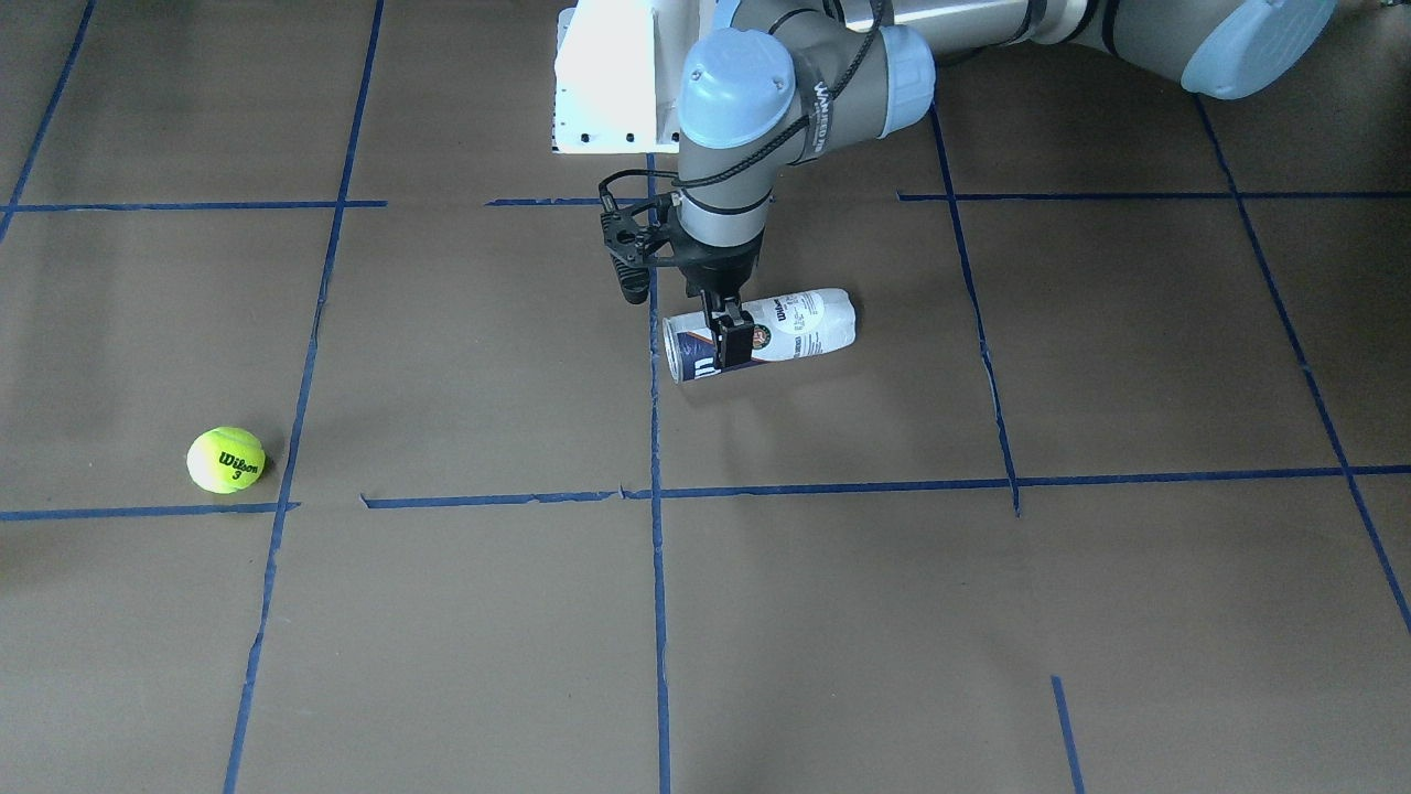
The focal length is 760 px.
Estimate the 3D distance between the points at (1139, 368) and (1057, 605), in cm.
32.1
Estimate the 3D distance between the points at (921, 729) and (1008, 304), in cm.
51.9
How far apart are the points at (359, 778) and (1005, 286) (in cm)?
89.9
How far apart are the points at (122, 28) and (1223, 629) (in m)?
1.59
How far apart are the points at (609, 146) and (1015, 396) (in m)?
0.61
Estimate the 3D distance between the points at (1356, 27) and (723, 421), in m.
1.21
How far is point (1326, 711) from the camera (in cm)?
77.3
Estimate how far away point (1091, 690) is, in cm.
77.0
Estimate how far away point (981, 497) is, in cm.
84.8
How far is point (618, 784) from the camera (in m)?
0.72
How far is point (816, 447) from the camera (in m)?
0.86
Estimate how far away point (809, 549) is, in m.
0.82
